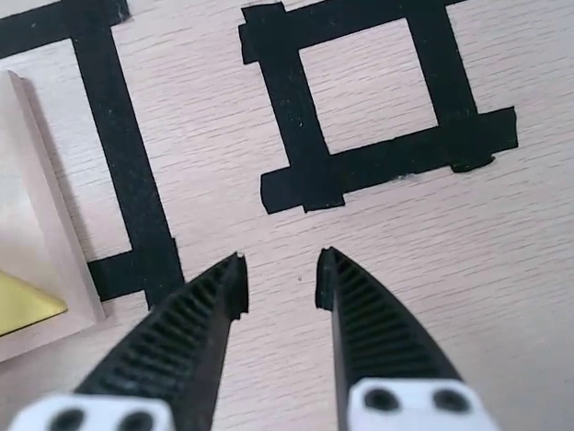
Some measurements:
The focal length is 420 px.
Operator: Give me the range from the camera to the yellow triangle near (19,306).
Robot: 18.0 centimetres
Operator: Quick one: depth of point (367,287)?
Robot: 11.4 centimetres
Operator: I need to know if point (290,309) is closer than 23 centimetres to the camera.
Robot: yes
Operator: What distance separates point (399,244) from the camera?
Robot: 18.6 centimetres
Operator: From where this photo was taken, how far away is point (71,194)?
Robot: 19.0 centimetres
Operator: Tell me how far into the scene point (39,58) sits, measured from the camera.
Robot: 19.2 centimetres
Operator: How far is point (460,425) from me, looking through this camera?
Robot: 7.3 centimetres
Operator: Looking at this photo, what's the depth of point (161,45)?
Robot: 19.1 centimetres
